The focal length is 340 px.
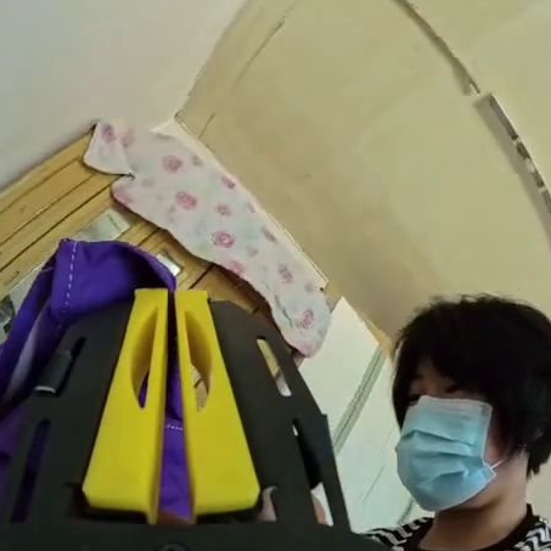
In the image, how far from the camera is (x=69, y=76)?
4.423 feet

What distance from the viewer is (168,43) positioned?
185.0 cm

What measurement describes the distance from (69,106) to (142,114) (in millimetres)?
944

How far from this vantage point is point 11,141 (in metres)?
1.34

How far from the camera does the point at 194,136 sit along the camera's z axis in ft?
10.45

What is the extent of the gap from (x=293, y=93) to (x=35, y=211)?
6.768 feet

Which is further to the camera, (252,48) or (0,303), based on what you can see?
(252,48)

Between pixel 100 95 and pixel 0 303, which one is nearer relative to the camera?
pixel 0 303

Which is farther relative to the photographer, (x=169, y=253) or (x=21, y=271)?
(x=169, y=253)

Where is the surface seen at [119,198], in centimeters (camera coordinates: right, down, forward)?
(-90.3, -47.5, 187.0)

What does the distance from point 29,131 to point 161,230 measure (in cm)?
98.1

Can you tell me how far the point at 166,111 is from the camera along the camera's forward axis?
2782 millimetres

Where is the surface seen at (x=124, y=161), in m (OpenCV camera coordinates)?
(-0.906, -0.740, 1.944)

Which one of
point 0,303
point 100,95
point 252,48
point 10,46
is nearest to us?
point 10,46

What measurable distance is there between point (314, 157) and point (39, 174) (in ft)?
6.89

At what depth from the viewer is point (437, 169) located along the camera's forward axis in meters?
2.45

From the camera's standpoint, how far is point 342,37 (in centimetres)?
211.7

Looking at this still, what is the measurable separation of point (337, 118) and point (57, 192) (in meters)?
2.06

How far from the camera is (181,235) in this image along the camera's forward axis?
202.1 centimetres

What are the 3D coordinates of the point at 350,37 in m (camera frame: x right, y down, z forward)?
(0.625, -1.621, 2.099)

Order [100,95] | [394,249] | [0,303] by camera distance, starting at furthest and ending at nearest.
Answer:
1. [394,249]
2. [100,95]
3. [0,303]

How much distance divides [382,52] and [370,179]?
0.98m

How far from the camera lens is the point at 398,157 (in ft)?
8.30
